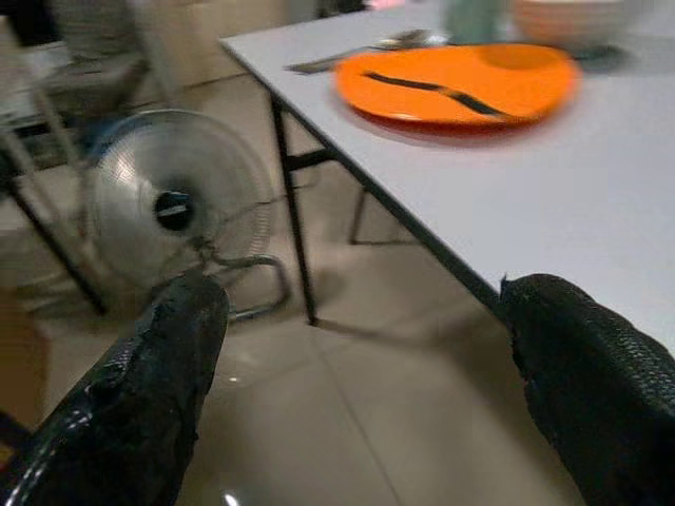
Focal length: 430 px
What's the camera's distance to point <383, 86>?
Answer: About 444 mm from the camera.
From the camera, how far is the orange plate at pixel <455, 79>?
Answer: Approximately 438 mm.
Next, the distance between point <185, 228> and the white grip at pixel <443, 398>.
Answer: This photo doesn't show any white grip.
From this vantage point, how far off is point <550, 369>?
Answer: Close to 81 mm.
